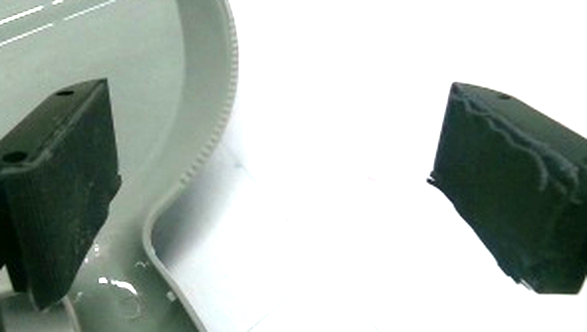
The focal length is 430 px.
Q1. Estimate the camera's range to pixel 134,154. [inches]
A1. 6.4 inches

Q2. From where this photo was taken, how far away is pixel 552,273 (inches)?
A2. 3.2 inches

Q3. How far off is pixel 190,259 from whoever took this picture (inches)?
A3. 5.9 inches

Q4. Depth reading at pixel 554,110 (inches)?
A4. 8.3 inches

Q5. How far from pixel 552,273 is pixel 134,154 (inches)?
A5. 5.3 inches

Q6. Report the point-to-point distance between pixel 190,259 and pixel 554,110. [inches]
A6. 7.0 inches

